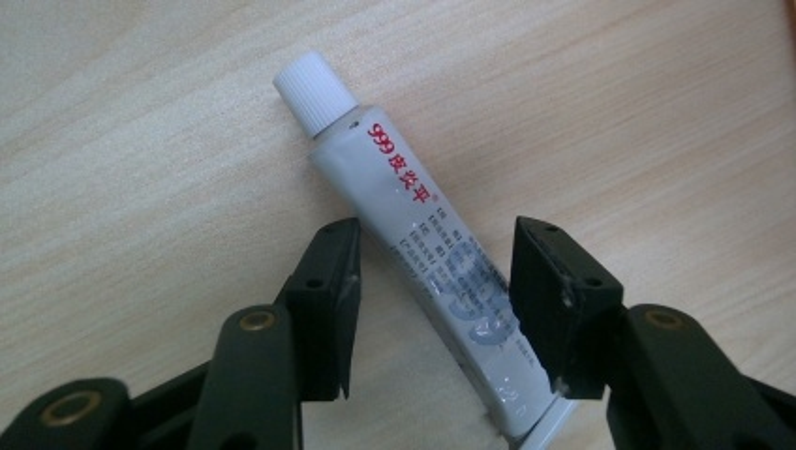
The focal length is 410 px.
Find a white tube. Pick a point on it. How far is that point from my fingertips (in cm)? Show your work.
Where the fingertips would meet: at (432, 252), depth ≈ 11.4 cm
White tube: at (363, 156), depth ≈ 8.2 cm
Forward = object depth − fingertip depth = 8.2 − 11.4 = -3.2 cm
Right of the fingertips ≈ -1.7 cm
Down from the fingertips ≈ -2.1 cm
Distance = √(forward² + right² + down²) = √((-3.2)² + (-1.7)² + (-2.1)²) = 4.2 cm
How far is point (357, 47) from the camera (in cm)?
10.8
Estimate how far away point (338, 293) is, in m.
0.073
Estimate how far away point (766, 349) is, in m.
0.147
